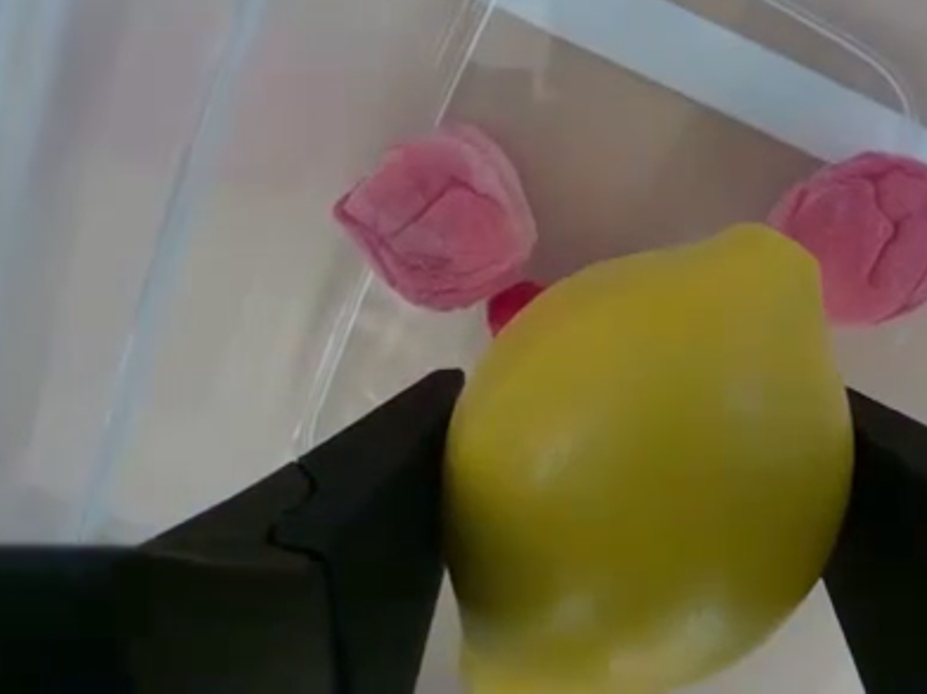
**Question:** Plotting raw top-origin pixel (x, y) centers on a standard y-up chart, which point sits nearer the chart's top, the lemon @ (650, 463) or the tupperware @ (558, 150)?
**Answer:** the lemon

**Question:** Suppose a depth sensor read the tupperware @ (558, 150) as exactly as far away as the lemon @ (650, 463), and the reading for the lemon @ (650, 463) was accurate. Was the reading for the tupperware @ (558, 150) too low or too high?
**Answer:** too low

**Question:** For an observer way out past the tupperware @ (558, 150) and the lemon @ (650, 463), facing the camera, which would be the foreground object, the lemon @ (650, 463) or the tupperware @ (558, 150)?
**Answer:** the tupperware

